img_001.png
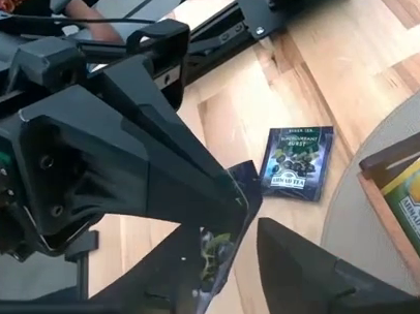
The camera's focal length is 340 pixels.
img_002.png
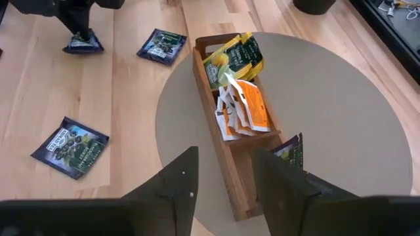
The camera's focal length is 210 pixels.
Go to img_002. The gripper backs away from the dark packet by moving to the right.
